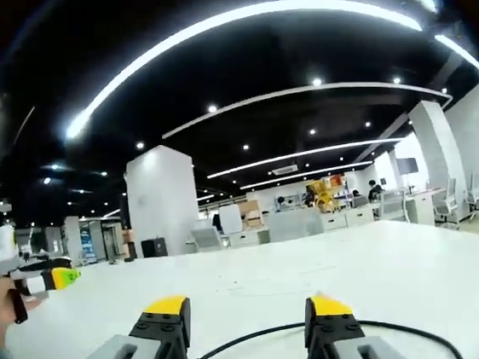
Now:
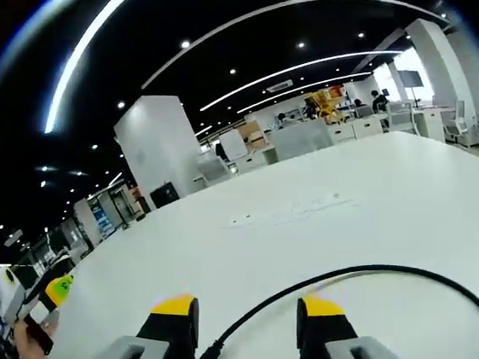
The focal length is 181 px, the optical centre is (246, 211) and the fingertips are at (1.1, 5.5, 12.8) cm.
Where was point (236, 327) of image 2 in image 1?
[217, 352]
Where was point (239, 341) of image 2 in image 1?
out of view
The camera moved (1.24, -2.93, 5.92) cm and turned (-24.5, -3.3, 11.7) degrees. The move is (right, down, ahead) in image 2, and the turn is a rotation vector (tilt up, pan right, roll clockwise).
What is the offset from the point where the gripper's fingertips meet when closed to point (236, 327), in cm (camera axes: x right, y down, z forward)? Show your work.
Match in image 1: (217, 352)
Lens distortion: too large to triangulate
Depth by eye ≈ 14.0 cm
Right of the camera ≈ -0.9 cm
Down from the camera ≈ 10.6 cm
Offset = (right, down, depth) − fingertips = (-0.9, 10.6, 14.0) − (1.1, 5.5, 12.8) = (-2.0, 5.1, 1.2) cm
Is that point where the fingertips would close? no
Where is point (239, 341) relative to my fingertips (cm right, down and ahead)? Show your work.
Match in image 1: out of view, so can't triangulate
Depth by eye ≈ 14.0 cm
Right of the camera ≈ -0.6 cm
Down from the camera ≈ 12.4 cm
Offset = (right, down, depth) − fingertips = (-0.6, 12.4, 14.0) − (1.1, 5.5, 12.8) = (-1.7, 6.9, 1.2) cm
Is that point where the fingertips would close? no
